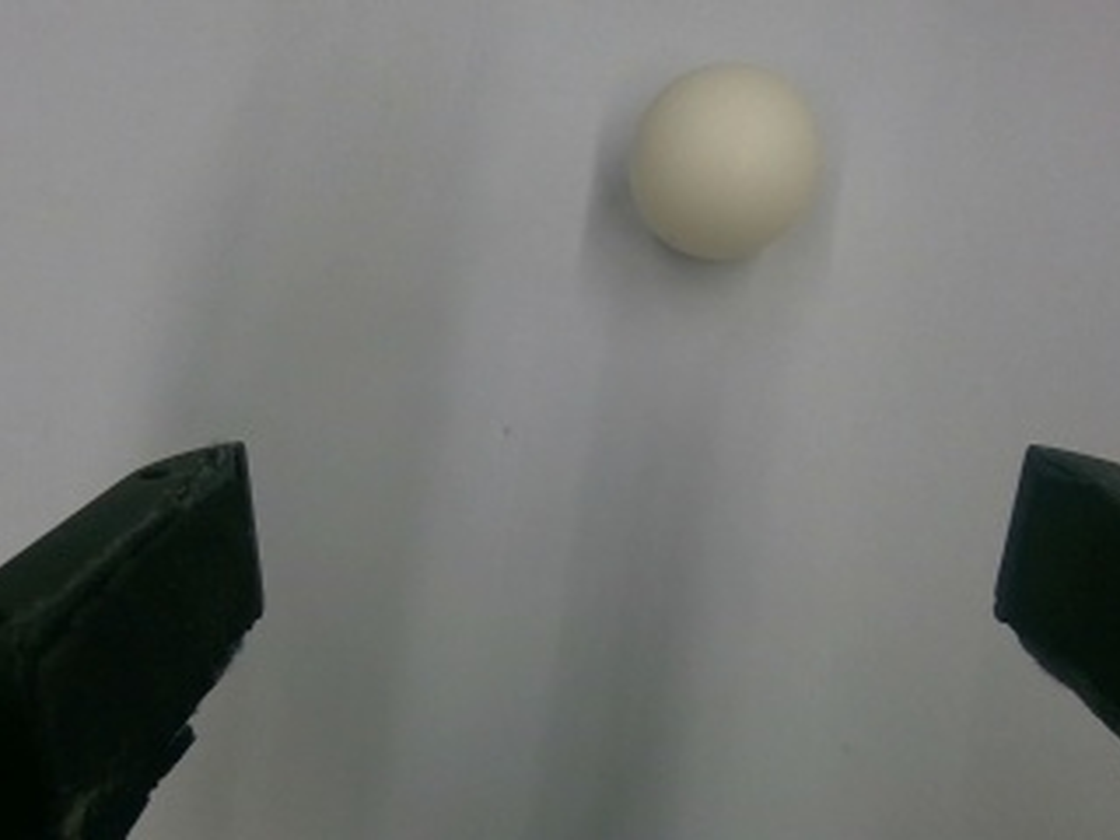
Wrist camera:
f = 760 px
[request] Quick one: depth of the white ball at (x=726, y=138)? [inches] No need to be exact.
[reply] 6
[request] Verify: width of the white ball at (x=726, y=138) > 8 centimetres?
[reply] No
